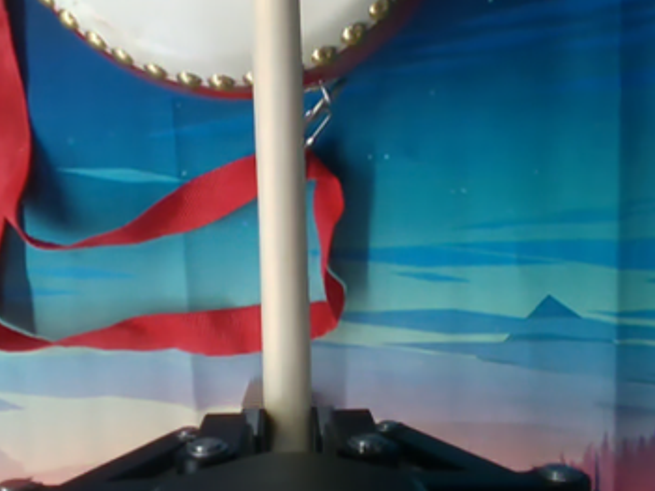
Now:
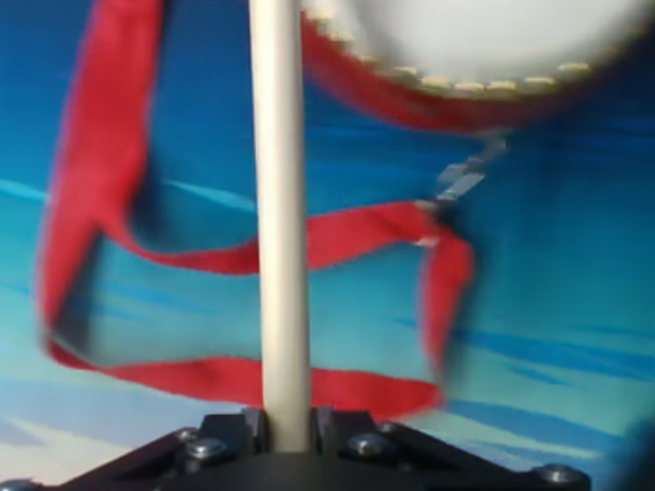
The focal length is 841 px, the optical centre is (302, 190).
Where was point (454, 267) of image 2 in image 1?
[331, 199]
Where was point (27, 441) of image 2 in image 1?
[7, 407]
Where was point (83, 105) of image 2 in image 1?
out of view
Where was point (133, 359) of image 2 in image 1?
[73, 328]
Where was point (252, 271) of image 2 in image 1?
[156, 234]
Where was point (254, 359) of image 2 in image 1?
[182, 313]
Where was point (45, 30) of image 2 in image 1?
out of view
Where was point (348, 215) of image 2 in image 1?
[228, 168]
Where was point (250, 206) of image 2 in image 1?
[140, 177]
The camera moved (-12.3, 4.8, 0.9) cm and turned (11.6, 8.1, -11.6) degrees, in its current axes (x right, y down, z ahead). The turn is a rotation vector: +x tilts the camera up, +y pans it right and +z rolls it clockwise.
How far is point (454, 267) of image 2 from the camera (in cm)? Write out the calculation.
Same point in image 1: (331, 199)
Lens distortion: small
Without the rotation = (331, 199) rotated by (-11.6, -8.1, 11.6) degrees = (191, 365)
Disparity in x = 191 - 454 = -263 px
Pixels from centre = 191 - 302 = -111 px
Depth = (focal length * move right - pixels from centre * move ahead) / disparity = (841 * (-12.3) - (-111) * 0.9) / (-263) = (-10344.3 - (-99.9)) / (-263) = -10244.4 / (-263) = 39.0 cm
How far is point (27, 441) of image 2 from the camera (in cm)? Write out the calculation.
Same point in image 1: (7, 407)
Lens distortion: small
Without the rotation = (7, 407) rotated by (-11.6, -8.1, 11.6) degrees = (-225, 534)
Disparity in x = -225 - 27 = -252 px
Pixels from centre = -225 - 302 = -527 px
Depth = (focal length * move right - pixels from centre * move ahead) / disparity = (841 * (-12.3) - (-527) * 0.9) / (-252) = (-10344.3 - (-474.3)) / (-252) = -9870 / (-252) = 39.2 cm
